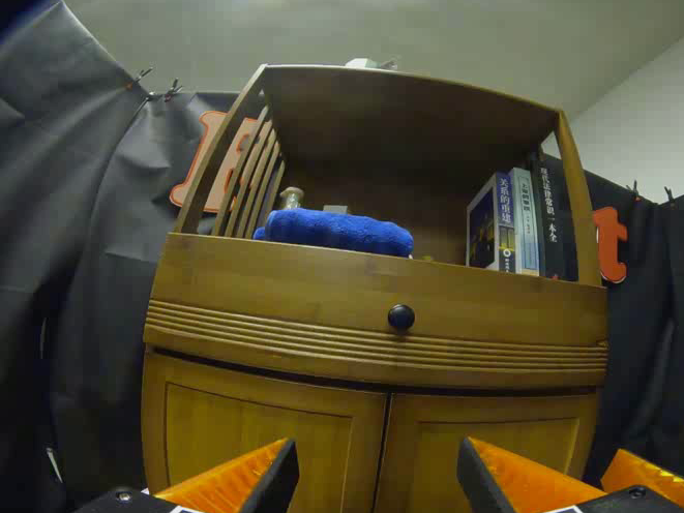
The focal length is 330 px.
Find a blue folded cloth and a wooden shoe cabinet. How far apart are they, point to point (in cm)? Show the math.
Blue folded cloth: pixel (337, 230), depth ~ 36.4 cm
Wooden shoe cabinet: pixel (381, 325), depth ~ 30.5 cm
Offset across the image ~ 12.3 cm
Depth offset = 36.4 - 30.5 = 5.9 cm
Distance = sqrt(offset across the image**2 + depth offset**2) = sqrt(12.3**2 + 5.9**2) = 13.6 cm
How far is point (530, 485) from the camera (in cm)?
9.3
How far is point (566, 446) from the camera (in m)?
0.30
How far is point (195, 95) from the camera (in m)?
0.71
